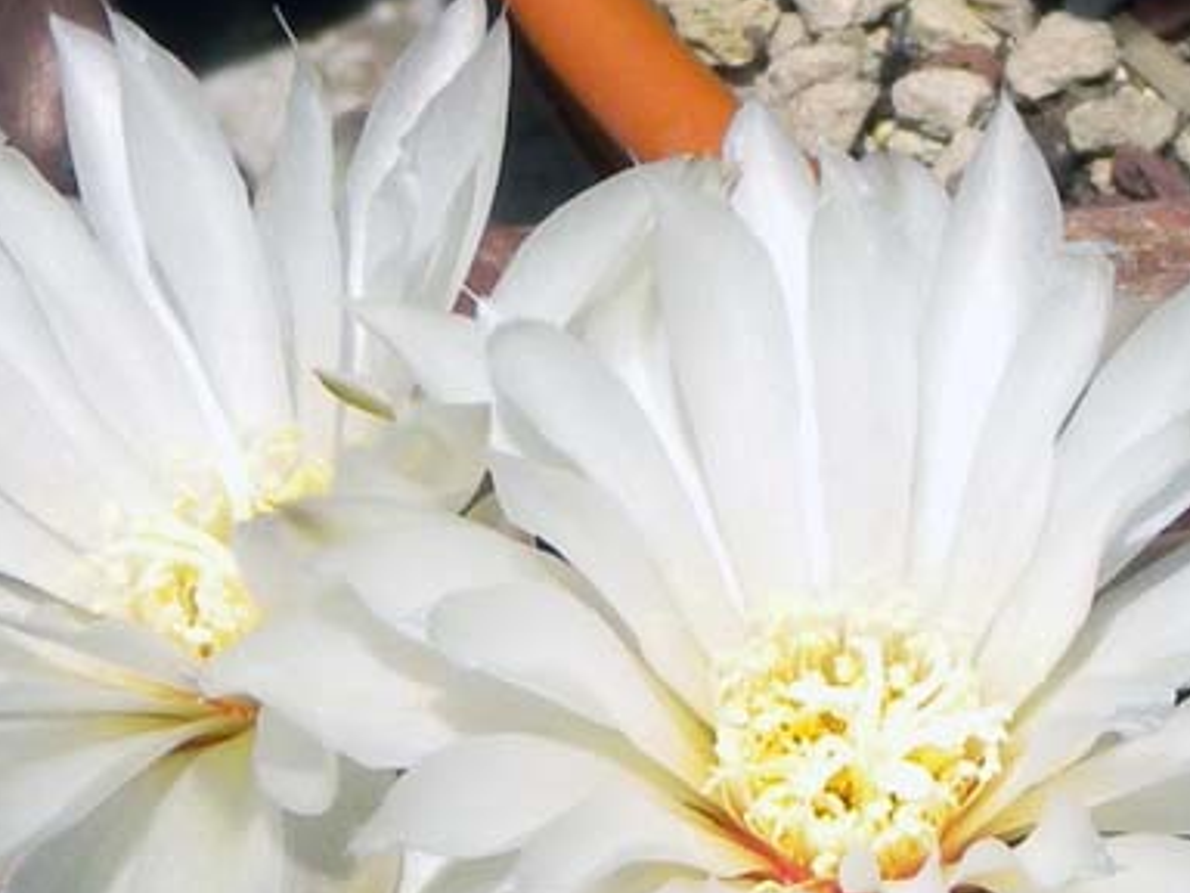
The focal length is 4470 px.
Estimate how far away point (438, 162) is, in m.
0.20
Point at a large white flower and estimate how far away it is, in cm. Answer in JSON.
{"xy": [900, 745], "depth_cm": 19.1}
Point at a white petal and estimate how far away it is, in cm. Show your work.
Location: (980, 320)
Edge pixels: (918, 568), (1011, 110)
Size in the image = √((1011 - 918)² + (568 - 110)²) = 467 px
Real size ≈ 2.0 cm
Distance from the camera = focal length × real size / size in the image = 4470 × 2.0 / 467 = 19.1 cm
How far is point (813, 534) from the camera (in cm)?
19.4
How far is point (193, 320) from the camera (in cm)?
20.2
